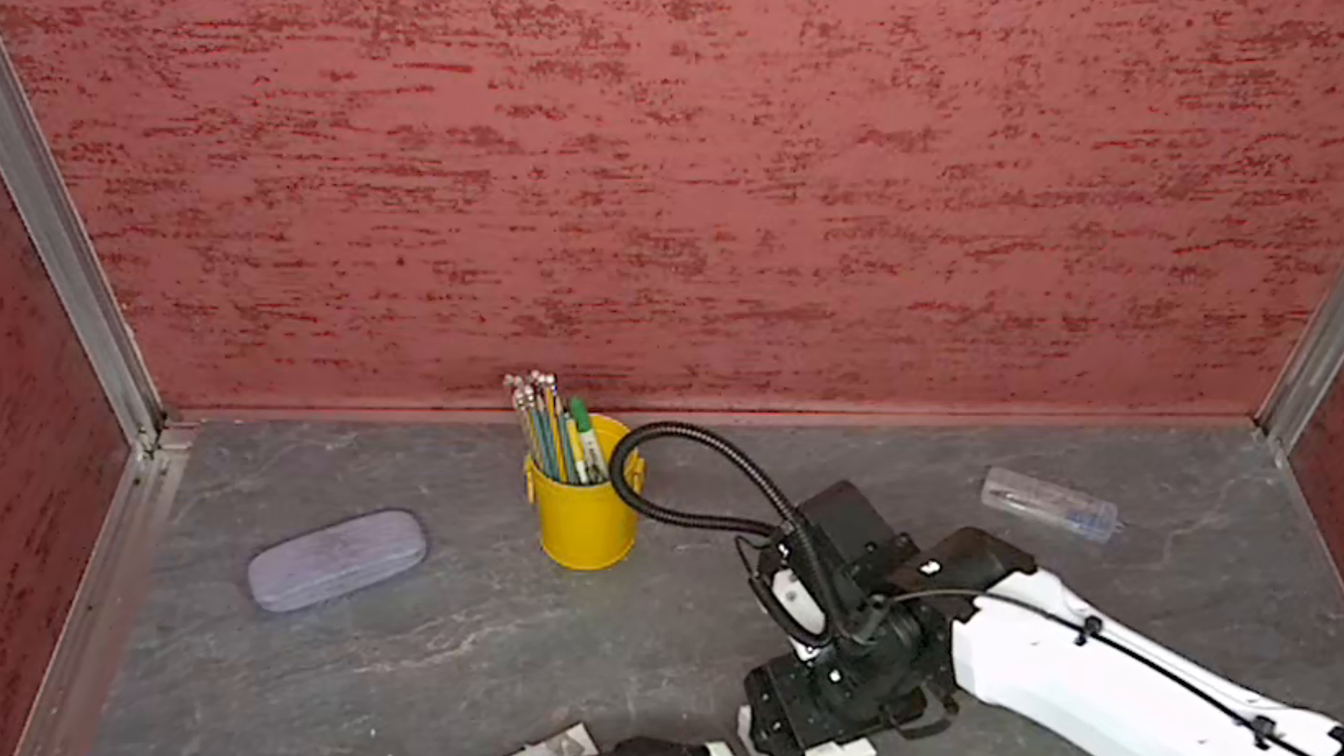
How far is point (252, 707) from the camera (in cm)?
102.0
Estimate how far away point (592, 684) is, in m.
1.03
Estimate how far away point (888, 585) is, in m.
0.64
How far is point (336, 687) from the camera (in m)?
1.03
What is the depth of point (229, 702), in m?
1.02
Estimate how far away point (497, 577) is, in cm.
110.8
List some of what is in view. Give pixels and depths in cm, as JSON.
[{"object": "purple glasses case", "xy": [332, 557], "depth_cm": 107.4}]
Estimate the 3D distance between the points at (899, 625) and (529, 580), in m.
0.53
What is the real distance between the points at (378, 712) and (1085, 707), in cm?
63.4
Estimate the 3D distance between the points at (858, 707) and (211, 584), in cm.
64.5
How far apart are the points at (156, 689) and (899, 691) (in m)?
0.66
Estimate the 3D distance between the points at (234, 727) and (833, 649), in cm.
53.9
